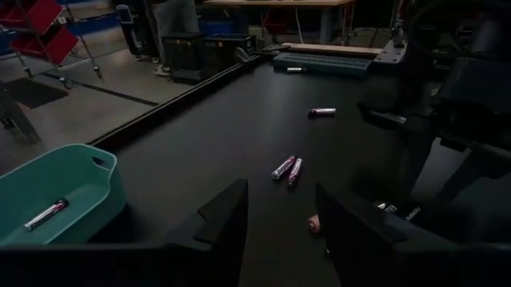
lateral correction for the teal bin at (73, 174) = left
end effector to the black-and-copper Duracell battery at (284, 167) axial (meters) = 0.187
lateral correction for the copper-ended battery at (313, 228) = right
sideways offset of the black-and-copper Duracell battery at (284, 167) from fingertips (meters) = right by 0.022
